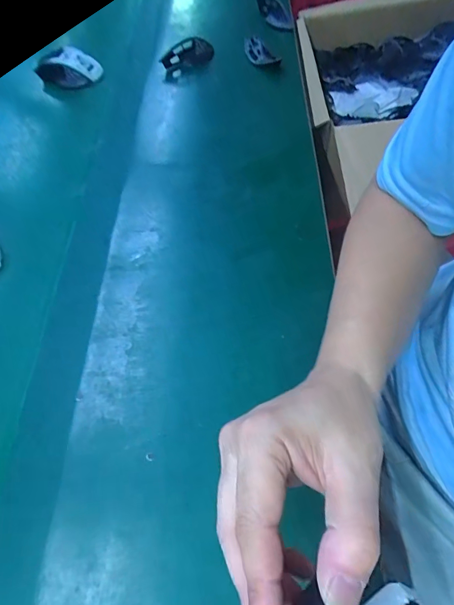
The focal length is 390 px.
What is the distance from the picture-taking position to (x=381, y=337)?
276 mm

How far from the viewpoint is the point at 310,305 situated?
1.269ft

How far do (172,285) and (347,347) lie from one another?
0.687 feet

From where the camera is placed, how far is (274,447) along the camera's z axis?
191 millimetres

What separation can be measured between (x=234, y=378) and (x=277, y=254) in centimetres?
15.0

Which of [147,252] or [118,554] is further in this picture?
[147,252]

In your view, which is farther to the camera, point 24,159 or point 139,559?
point 24,159

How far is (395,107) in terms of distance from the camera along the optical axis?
69.7 cm

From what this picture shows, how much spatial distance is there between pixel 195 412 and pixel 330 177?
495 millimetres

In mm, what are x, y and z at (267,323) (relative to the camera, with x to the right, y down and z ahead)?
(40, 21, 381)

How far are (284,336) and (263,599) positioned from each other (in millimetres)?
236

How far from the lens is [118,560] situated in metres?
0.289

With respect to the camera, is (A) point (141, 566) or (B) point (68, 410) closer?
(A) point (141, 566)

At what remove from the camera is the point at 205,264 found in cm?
42.9

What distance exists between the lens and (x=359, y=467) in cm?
19.5

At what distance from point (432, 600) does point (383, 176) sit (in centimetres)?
38.5

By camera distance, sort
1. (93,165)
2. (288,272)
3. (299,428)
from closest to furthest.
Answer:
(299,428)
(288,272)
(93,165)

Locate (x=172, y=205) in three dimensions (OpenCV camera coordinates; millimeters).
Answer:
(-67, -120, 476)

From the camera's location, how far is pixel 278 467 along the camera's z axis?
18.7 centimetres

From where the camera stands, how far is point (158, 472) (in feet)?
1.043

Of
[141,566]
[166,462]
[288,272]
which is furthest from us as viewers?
[288,272]

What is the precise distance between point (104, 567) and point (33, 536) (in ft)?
0.202

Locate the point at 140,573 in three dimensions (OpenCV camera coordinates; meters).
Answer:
(-0.064, 0.200, 0.284)
